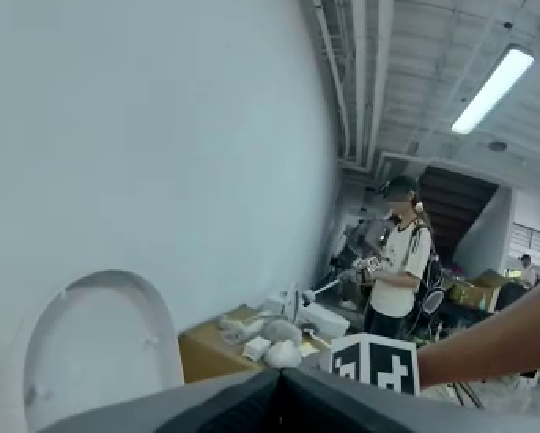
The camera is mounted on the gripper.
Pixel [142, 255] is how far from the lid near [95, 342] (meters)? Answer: Close to 0.316 meters.
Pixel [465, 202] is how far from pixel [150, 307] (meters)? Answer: Close to 4.333 meters.
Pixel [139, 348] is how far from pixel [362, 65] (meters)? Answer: Close to 2.067 meters.
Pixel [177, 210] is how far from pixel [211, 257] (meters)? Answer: Close to 0.295 meters.
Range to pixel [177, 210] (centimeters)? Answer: I'd say 70.7 centimeters.
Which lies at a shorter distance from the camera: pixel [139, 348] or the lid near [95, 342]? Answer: It looks like the lid near [95, 342] is nearer.
